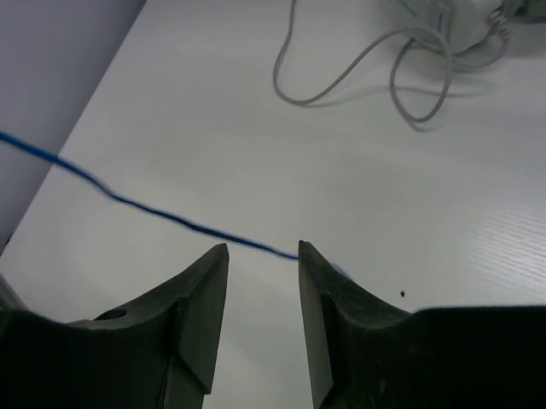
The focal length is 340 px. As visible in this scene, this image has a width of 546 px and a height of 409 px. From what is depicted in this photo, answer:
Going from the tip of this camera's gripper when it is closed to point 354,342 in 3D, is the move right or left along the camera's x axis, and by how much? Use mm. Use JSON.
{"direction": "right", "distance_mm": 17}

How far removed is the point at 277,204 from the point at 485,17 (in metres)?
0.219

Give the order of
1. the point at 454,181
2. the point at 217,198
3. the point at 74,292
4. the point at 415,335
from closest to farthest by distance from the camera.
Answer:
the point at 415,335 → the point at 454,181 → the point at 217,198 → the point at 74,292

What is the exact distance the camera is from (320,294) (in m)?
0.088

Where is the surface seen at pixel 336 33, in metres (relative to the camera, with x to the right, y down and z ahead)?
(0.069, -0.194, 0.375)

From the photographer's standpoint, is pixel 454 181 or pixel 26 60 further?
pixel 26 60

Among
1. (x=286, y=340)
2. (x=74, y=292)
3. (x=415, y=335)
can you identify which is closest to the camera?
(x=415, y=335)

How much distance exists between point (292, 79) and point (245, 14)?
0.533ft

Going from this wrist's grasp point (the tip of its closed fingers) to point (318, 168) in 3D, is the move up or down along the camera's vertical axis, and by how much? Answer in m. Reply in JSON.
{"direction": "up", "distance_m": 0.057}

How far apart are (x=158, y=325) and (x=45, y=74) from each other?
712 mm

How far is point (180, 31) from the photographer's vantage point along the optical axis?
1.748 ft

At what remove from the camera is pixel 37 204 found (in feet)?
1.856

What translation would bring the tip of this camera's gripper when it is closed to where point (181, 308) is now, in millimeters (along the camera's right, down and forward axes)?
(-17, 5, -70)

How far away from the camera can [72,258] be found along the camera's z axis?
46.6 centimetres

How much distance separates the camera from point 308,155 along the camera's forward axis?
0.338 metres

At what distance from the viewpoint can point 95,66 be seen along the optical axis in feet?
2.158

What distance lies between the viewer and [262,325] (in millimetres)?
299

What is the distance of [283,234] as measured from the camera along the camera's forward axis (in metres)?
0.321

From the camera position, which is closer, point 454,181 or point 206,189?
point 454,181

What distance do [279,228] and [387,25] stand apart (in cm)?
23.7

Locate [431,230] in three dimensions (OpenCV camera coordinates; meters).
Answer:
(0.121, 0.018, 0.260)

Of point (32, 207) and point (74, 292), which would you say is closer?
point (74, 292)

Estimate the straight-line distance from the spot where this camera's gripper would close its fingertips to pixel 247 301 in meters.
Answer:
0.180

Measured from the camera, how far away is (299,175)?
1.099 feet

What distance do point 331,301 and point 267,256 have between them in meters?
0.240

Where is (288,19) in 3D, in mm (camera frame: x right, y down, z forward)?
(18, -236, 421)

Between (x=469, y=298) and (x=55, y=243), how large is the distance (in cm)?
53.5
